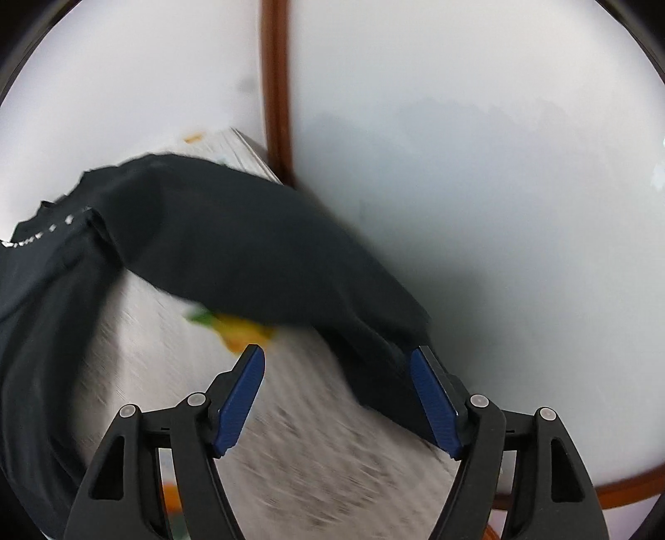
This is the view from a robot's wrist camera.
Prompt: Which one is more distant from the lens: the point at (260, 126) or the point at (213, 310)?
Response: the point at (260, 126)

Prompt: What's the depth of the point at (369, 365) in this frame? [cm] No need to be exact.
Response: around 14 cm

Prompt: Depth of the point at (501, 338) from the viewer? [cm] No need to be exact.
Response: around 23 cm

